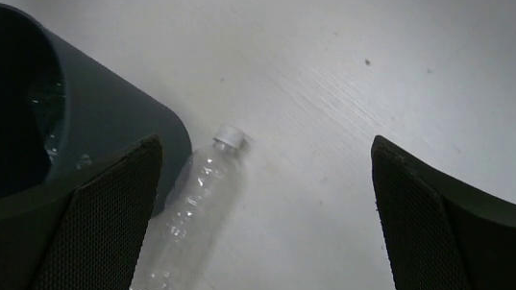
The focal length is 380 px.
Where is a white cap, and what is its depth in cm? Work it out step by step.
Location: (229, 134)
Edge pixels: (218, 130), (243, 142)
Apparent size = √((243 - 218)² + (142 - 130)²) = 28 px
Actual size ≈ 3.2 cm
Depth = focal length × actual size / apparent size = 380 × 3.2 / 28 = 43.4 cm
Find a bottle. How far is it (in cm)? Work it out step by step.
Location: (180, 237)
Edge pixels: (166, 205), (217, 231)
Apparent size = √((217 - 166)² + (231 - 205)²) = 57 px
Actual size ≈ 7.4 cm
Depth = focal length × actual size / apparent size = 380 × 7.4 / 57 = 49.3 cm
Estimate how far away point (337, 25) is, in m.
0.490
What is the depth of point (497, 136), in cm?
42.5
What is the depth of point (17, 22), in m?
0.304
